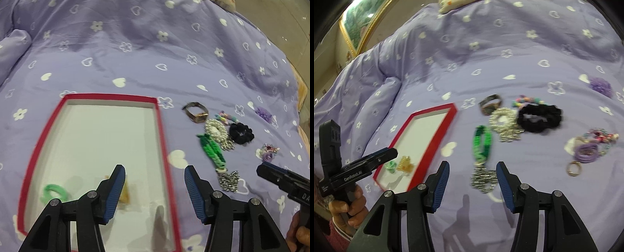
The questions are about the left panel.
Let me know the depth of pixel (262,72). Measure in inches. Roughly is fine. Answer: around 18 in
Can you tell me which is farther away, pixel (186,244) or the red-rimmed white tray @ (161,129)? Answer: the red-rimmed white tray @ (161,129)
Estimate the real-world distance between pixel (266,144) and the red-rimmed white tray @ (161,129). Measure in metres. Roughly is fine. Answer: around 0.33 m
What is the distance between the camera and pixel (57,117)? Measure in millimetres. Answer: around 224 mm
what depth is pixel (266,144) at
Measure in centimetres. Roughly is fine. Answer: around 30 cm
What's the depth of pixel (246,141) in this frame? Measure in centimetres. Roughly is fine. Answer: around 29 cm
